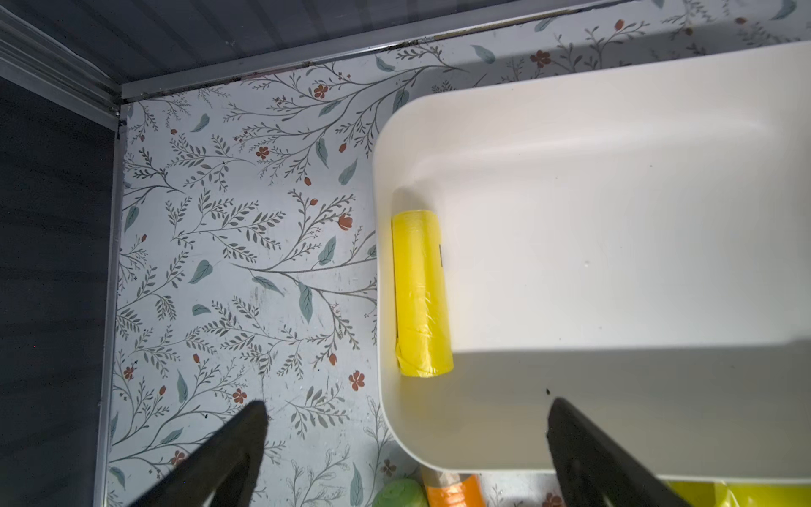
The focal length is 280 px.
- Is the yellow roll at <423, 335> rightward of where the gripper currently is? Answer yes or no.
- Yes.
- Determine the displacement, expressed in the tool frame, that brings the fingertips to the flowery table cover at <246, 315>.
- 17 centimeters left; 10 centimeters down; 18 centimeters forward.
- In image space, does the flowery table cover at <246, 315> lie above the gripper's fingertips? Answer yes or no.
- Yes.
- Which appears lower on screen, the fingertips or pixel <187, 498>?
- Pixel <187, 498>.
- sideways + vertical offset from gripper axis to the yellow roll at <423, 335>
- 2 centimeters right; 7 centimeters down.
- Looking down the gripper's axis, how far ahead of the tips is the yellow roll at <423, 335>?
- Approx. 11 centimeters.
